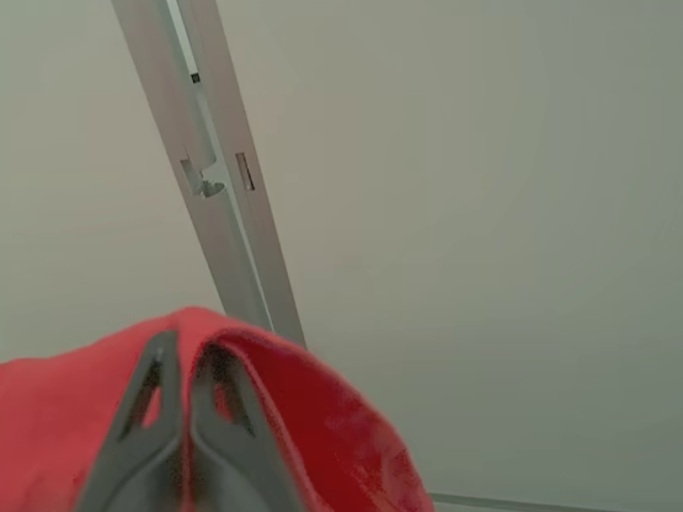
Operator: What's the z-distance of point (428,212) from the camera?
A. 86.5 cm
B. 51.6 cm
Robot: B
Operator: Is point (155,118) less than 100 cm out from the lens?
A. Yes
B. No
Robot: A
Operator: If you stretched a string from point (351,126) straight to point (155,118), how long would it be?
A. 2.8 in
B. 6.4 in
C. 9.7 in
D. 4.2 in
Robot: B
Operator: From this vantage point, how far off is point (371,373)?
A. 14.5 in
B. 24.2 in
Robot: B
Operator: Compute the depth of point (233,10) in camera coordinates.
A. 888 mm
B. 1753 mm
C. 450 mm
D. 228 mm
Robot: C
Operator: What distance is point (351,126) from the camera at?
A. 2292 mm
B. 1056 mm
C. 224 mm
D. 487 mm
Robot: D
